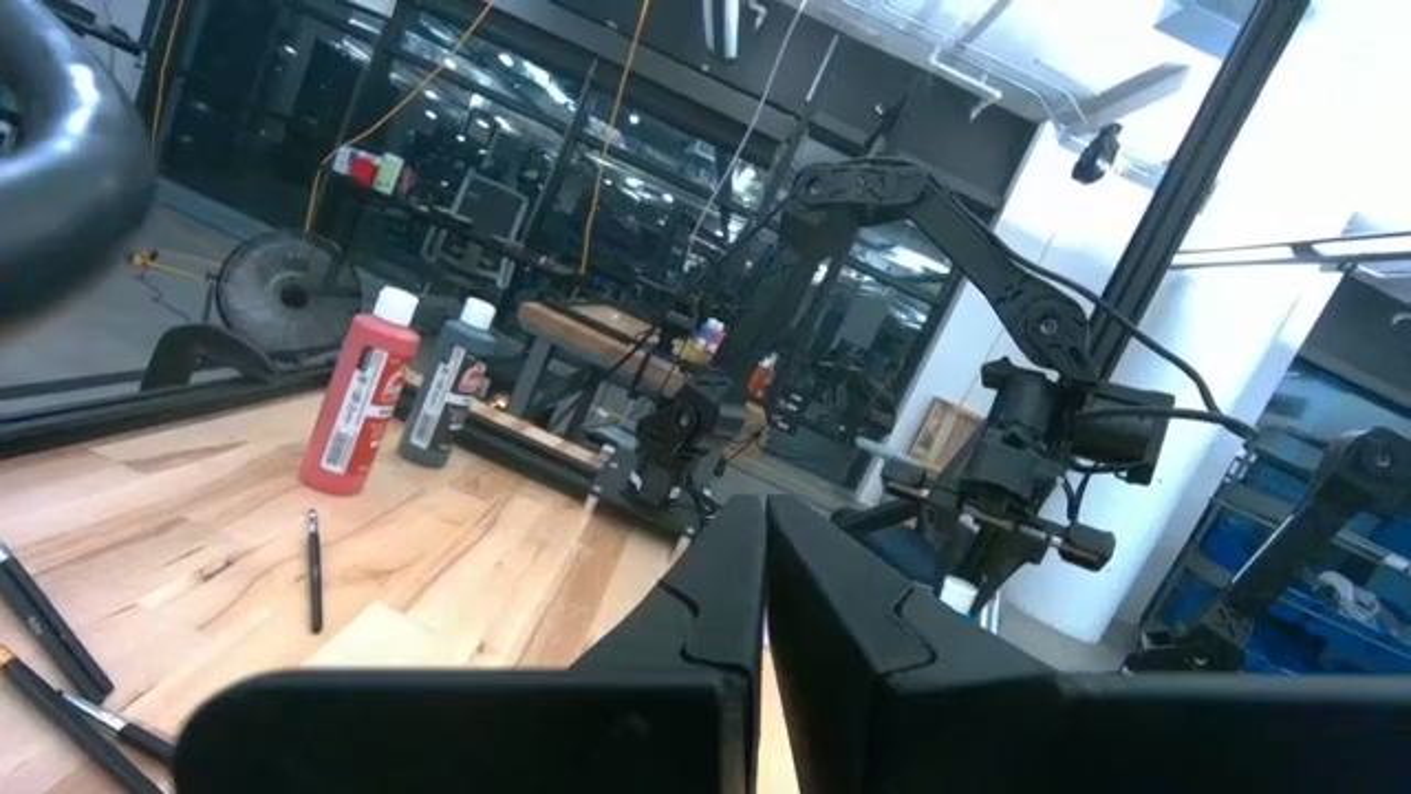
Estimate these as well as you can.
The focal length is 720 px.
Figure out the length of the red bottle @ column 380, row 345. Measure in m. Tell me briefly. I'd say 0.164 m.
